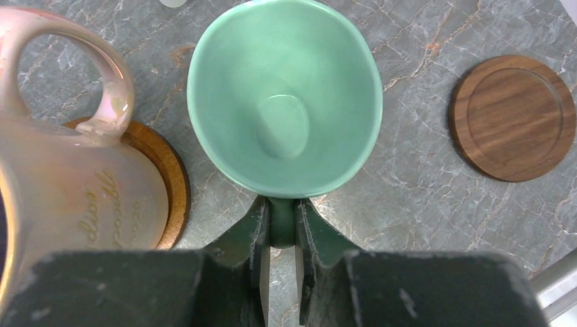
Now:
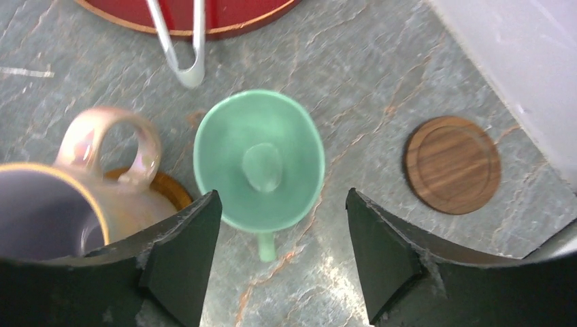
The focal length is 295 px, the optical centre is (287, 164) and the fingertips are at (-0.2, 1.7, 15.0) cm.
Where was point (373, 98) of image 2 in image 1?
[413, 31]
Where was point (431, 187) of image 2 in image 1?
[483, 146]
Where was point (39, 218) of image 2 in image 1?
out of view
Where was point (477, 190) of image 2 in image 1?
[543, 152]
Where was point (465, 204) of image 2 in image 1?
[525, 168]
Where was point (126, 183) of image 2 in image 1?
[87, 133]
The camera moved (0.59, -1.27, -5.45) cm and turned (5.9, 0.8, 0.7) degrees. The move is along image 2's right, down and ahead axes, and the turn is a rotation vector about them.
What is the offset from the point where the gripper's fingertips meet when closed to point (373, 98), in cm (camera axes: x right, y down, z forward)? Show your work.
Match in image 1: (413, 31)
Lens distortion: small
Corrected for the turn = (413, 31) rotated by (-5.9, -0.8, -0.7) degrees = (402, 65)
Parallax in y = 65 - 98 = -33 px
Pixels from centre = 65 - 164 = -99 px
Depth = (focal length * move down - pixels from centre * move ahead) / parallax = (295 * (-1.27) - (-99) * (-5.45)) / (-33) = (-374.65 - 539.55) / (-33) = -914.2 / (-33) = 27.7 cm
Right of the camera ≈ 8.2 cm
Down from the camera ≈ -6.3 cm
From the fingertips = (right, down, depth) - fingertips = (8.2, -6.3, 27.7) - (-0.2, 1.7, 15.0) = (8.4, -8.0, 12.7) cm
Between the fingers? no
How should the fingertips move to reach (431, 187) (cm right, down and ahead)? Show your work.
Match in image 1: (483, 146)
Lens distortion: small
Corrected for the turn = (483, 146) rotated by (-5.9, -0.8, -0.7) degrees = (477, 174)
Parallax in x = 477 - 431 = 46 px
Pixels from centre = 477 - 287 = 190 px
Depth = (focal length * move right - pixels from centre * move ahead) / parallax = (295 * 0.59 - 190 * (-5.45)) / 46 = (174.05 - (-1035.5)) / 46 = 1209.55 / 46 = 26.3 cm
Right of the camera ≈ 13.0 cm
Down from the camera ≈ 2.0 cm
From the fingertips = (right, down, depth) - fingertips = (13.0, 2.0, 26.3) - (-0.2, 1.7, 15.0) = (13.2, 0.3, 11.3) cm
Between the fingers? no
